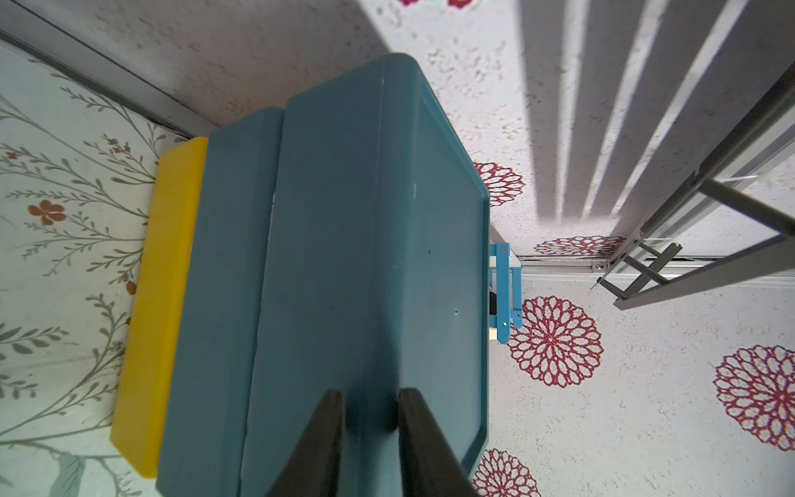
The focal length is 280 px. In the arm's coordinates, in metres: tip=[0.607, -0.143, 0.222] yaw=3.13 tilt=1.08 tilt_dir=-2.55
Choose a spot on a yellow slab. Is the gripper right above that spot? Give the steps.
Yellow slab: pixel (158, 301)
Going straight down, the gripper lands at: (378, 402)
Offset right in the image ≈ -0.009 m
Offset up in the image ≈ 0.023 m
Image right, in the arm's axes = (cos(yaw), sin(yaw)) = (cos(3.13), sin(3.13)) = (-1.000, 0.012)
Image up, in the arm's axes = (-sin(yaw), cos(yaw)) = (-0.012, -1.000)
Move = offset right * image right + offset up * image up = -0.009 * (-1.000, 0.012) + 0.023 * (-0.012, -1.000) = (0.009, -0.023) m
Target = tip + move = (0.607, -0.143) + (0.009, -0.023) = (0.616, -0.166) m
Length of the move = sqrt(0.009^2 + (-0.023)^2) = 0.025 m
Lined up (within 0.02 m)? 0.025 >= 0.02, so no
